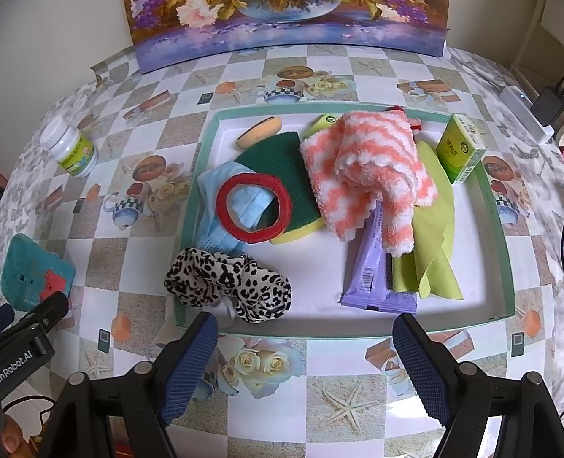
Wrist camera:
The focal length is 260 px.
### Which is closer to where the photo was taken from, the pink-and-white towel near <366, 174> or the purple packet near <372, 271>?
pink-and-white towel

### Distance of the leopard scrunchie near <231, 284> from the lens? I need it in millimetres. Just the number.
175

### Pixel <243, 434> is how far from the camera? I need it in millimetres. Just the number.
169

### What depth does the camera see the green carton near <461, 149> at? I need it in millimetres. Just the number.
197

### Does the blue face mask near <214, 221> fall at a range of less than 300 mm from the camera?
yes

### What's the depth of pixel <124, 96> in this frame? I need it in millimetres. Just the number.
396

